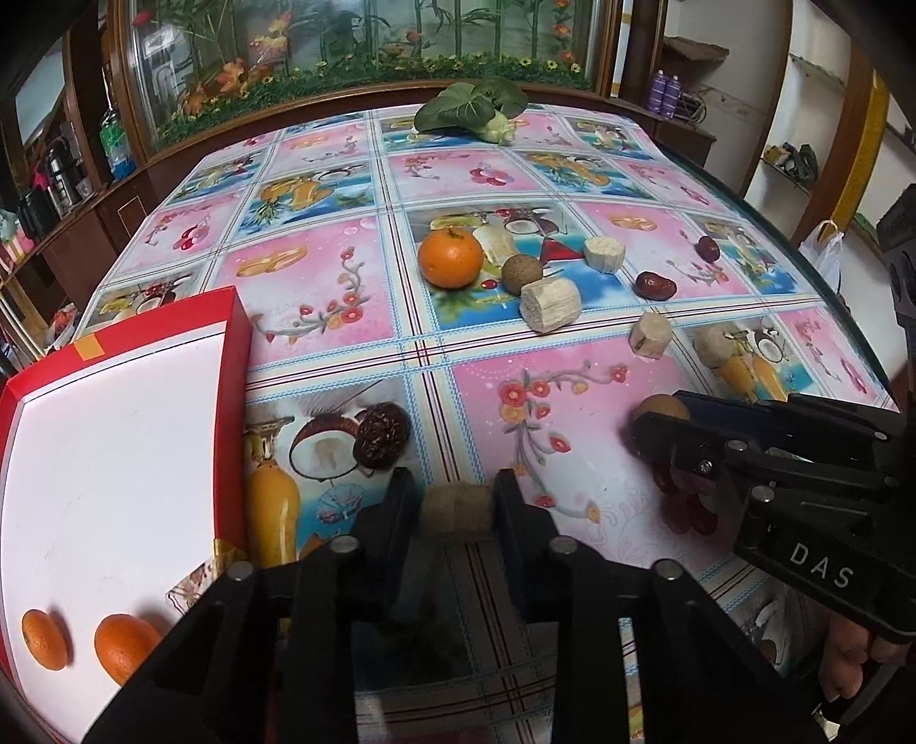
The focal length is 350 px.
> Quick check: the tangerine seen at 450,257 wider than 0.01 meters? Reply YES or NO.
YES.
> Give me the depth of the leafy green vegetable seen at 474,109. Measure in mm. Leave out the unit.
322
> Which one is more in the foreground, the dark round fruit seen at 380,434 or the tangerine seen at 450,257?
dark round fruit
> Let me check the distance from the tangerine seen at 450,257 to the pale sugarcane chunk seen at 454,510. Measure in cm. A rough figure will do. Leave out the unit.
12
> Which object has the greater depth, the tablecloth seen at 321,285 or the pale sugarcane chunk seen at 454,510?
tablecloth
